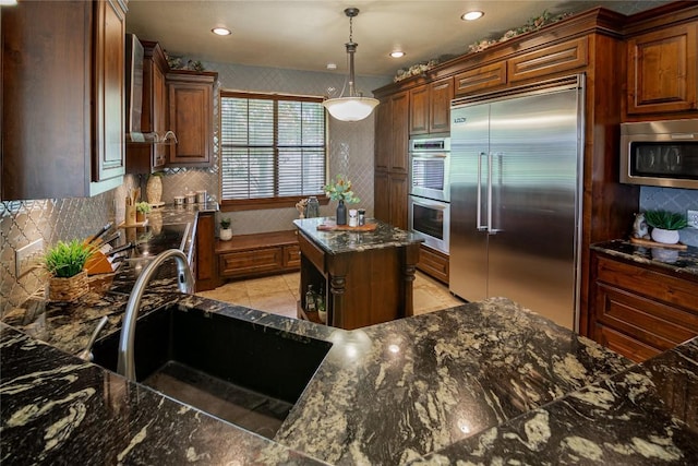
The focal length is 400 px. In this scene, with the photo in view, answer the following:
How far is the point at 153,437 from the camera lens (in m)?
0.64

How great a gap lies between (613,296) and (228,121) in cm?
451

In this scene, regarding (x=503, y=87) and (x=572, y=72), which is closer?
(x=572, y=72)

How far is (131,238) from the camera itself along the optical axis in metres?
2.92

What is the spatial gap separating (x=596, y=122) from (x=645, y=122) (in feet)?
0.92

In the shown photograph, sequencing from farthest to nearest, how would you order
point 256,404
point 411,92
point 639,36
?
1. point 411,92
2. point 639,36
3. point 256,404

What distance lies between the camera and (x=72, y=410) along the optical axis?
71cm

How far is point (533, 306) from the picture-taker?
129 inches

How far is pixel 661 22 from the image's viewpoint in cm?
254

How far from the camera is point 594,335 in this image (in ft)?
9.41

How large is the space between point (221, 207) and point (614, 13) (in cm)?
440

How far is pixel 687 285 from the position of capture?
89.6 inches

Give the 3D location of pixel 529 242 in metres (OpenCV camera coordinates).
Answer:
(1.48, 0.08, 3.28)

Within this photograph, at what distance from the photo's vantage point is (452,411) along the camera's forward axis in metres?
0.82

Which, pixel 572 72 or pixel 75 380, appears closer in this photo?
pixel 75 380

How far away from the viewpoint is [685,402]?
30.2 inches

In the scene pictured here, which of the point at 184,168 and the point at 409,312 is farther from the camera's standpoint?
the point at 184,168

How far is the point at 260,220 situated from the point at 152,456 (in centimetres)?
499

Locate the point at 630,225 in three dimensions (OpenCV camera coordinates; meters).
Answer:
(2.13, -0.06, 3.01)

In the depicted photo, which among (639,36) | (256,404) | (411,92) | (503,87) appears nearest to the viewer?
(256,404)

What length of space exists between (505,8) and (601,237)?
6.41 ft

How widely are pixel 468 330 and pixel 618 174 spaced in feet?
7.89

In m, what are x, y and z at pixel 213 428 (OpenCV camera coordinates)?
(-0.23, 0.32, 0.66)
